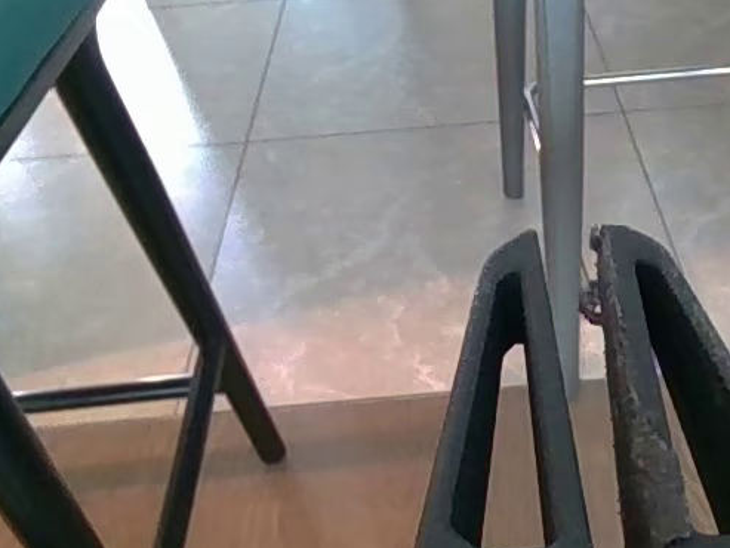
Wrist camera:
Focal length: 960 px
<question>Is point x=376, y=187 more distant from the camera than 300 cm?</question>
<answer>No</answer>
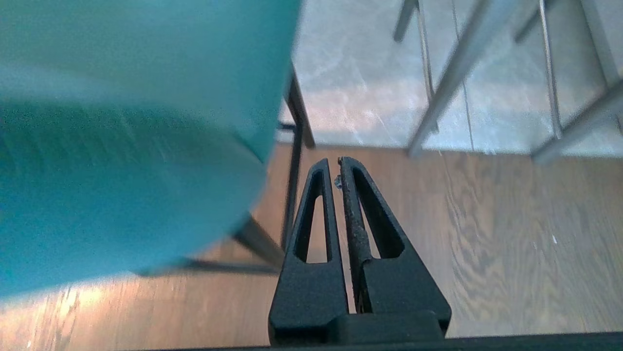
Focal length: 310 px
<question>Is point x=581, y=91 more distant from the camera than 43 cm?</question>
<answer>Yes</answer>
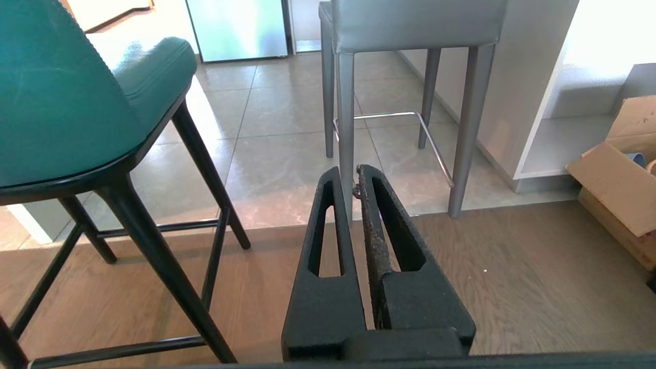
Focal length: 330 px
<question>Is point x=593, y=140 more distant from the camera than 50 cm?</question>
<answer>Yes</answer>
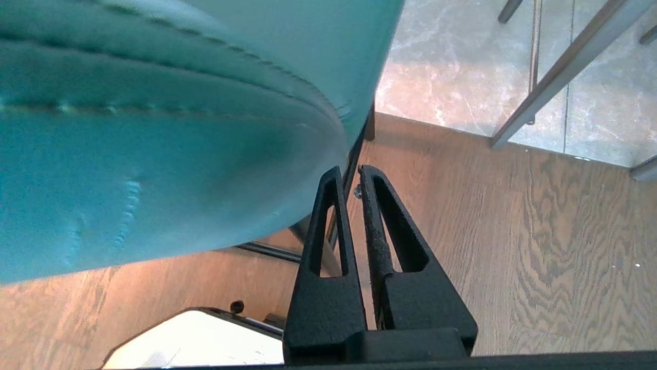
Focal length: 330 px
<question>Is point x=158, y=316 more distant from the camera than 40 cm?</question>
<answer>Yes</answer>
